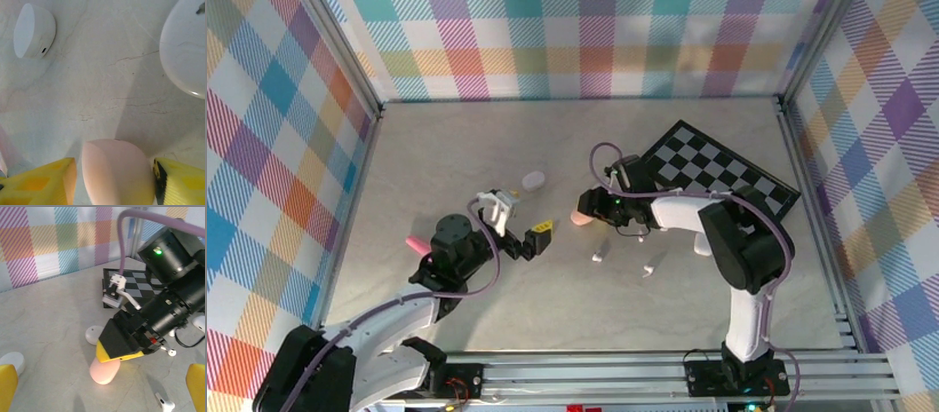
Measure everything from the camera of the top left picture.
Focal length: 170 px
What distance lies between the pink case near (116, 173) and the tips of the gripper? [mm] 6 mm.
